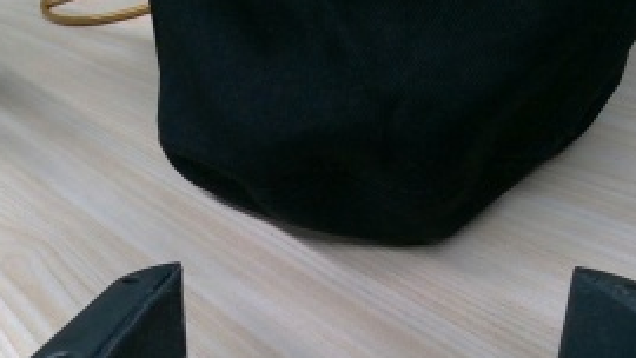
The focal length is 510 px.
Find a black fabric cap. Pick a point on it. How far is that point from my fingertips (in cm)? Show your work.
Where the fingertips would meet: pixel (362, 293), depth ≈ 11.2 cm
Black fabric cap: pixel (373, 93), depth ≈ 13.5 cm
Forward = object depth − fingertip depth = 13.5 − 11.2 = 2.3 cm
Right of the fingertips ≈ 0.5 cm
Down from the fingertips ≈ -5.1 cm
Straight-line distance = √(forward² + right² + down²) = √(2.3² + 0.5² + (-5.1)²) = 5.6 cm
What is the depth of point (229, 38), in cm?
15.0
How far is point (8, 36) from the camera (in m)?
0.38
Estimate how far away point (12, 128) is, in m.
0.28
